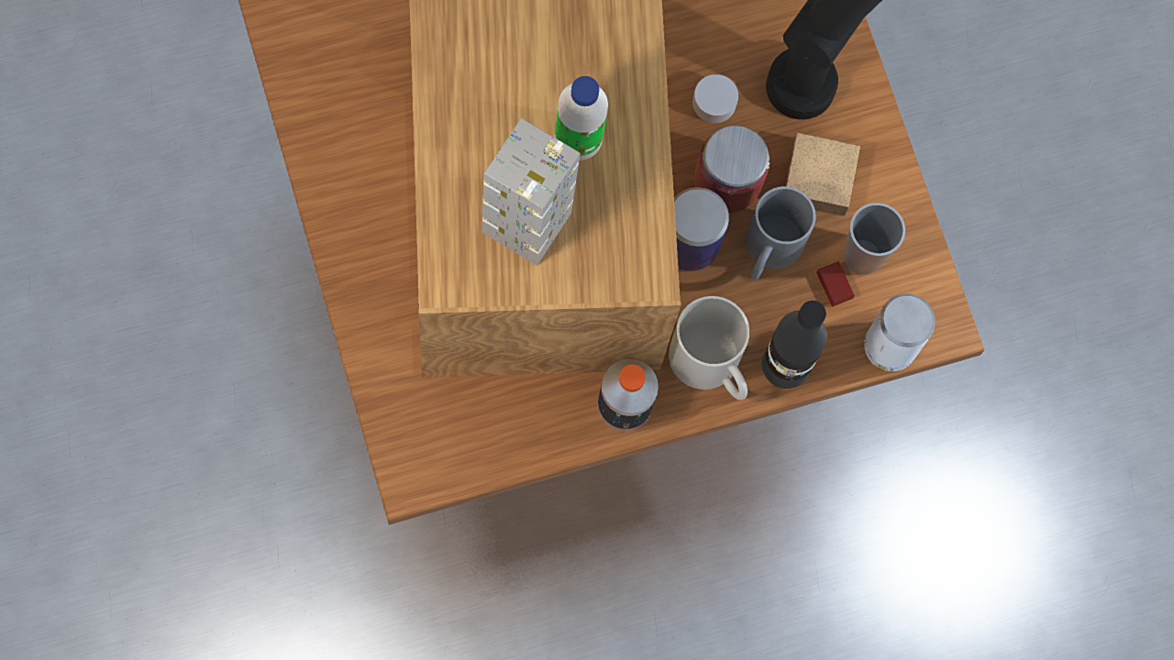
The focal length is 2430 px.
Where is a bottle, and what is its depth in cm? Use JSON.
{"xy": [581, 116], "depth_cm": 260.8}
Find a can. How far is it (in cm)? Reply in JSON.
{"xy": [899, 332], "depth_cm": 285.6}
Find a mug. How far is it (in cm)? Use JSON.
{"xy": [780, 229], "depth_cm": 300.7}
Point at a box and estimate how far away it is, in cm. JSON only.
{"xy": [529, 191], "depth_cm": 249.7}
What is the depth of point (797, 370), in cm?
287.3
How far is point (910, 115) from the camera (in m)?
3.737
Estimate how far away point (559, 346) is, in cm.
282.8
